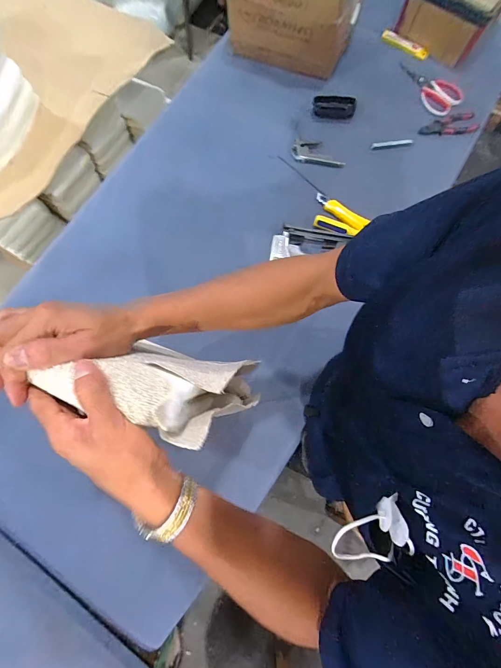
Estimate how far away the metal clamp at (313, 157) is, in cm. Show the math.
Edges: (291, 154), (343, 163)
Physical span ≈ 13.8 cm
Span in the image = √((343 - 291)² + (163 - 154)²) = 53 px
Focal length ≈ 310 px
Distance = focal length · physical span / span in the image = 310 · 13.8 / 53 = 80.7 cm
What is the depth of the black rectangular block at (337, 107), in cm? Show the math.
Edges: (312, 105), (356, 109)
Physical span ≈ 11.5 cm
Span in the image = √((356 - 312)² + (109 - 105)²) = 44 px
Distance = focal length · physical span / span in the image = 310 · 11.5 / 44 = 81.0 cm
